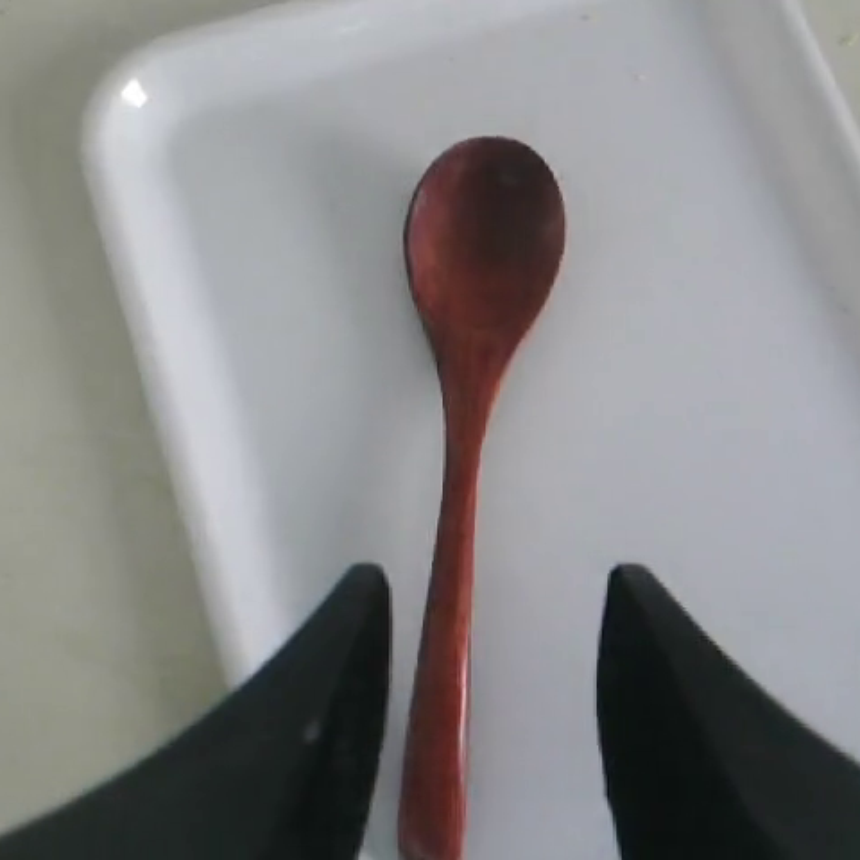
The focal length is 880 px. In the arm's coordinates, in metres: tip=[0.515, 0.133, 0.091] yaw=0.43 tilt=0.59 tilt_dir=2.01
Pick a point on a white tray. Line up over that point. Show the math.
White tray: at (744, 411)
Going straight down, the gripper lands at: (496, 616)
Offset right in the picture ≈ 0.064 m
Offset up in the picture ≈ 0.053 m
Picture right, in the arm's axes = (cos(yaw), sin(yaw)) = (cos(0.43), sin(0.43)) = (0.909, 0.417)
Picture up, in the arm's axes = (-sin(yaw), cos(yaw)) = (-0.417, 0.909)
Move = offset right · picture right + offset up · picture up = 0.064 · (0.909, 0.417) + 0.053 · (-0.417, 0.909) = (0.036, 0.075) m
Goal = tip + move = (0.515, 0.133) + (0.036, 0.075) = (0.551, 0.208) m
Distance to move = √(0.036² + 0.075²) = 0.083 m
Lined up before the move (within 0.02 m)? 0.083 ≥ 0.02, so no
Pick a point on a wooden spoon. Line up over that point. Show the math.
Wooden spoon: at (484, 237)
Going straight down, the gripper lands at: (496, 616)
Offset right in the picture ≈ -0.004 m
Offset up in the picture ≈ 0.093 m
Picture right, in the arm's axes = (cos(yaw), sin(yaw)) = (cos(0.43), sin(0.43)) = (0.909, 0.417)
Picture up, in the arm's axes = (-sin(yaw), cos(yaw)) = (-0.417, 0.909)
Move = offset right · picture right + offset up · picture up = -0.004 · (0.909, 0.417) + 0.093 · (-0.417, 0.909) = (-0.042, 0.083) m
Goal = tip + move = (0.515, 0.133) + (-0.042, 0.083) = (0.473, 0.216) m
Distance to move = √((-0.042)² + 0.083²) = 0.093 m
Lined up before the move (within 0.02 m)? 0.093 ≥ 0.02, so no
